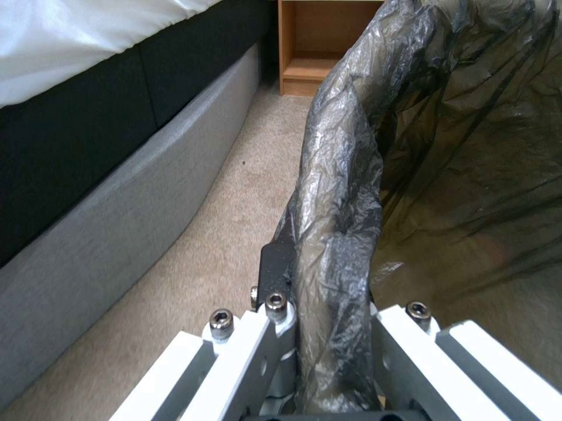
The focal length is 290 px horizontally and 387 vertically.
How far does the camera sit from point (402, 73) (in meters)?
0.138

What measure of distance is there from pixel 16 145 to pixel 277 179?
56.3 cm

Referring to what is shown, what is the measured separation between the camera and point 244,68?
0.971m

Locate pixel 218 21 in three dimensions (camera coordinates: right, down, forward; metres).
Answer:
(-0.165, -0.380, 0.753)

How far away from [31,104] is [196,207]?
1.315ft

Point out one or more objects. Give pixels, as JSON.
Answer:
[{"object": "black bag liner", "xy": [345, 176]}]

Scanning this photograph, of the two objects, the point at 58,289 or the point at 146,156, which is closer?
the point at 58,289

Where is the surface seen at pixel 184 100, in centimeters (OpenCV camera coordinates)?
(-22.4, -19.7, 66.7)

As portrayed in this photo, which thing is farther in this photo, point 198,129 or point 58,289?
point 198,129

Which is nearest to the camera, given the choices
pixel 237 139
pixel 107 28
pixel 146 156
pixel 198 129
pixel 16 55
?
pixel 16 55

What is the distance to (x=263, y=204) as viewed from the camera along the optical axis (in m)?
0.744

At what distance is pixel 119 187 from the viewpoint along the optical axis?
0.498 m

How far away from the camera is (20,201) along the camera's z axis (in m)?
0.355

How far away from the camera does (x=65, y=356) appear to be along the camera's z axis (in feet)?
1.603

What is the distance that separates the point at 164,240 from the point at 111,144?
205 mm

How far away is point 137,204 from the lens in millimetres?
545

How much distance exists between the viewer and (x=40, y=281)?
422 millimetres

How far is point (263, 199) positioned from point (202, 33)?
340 millimetres
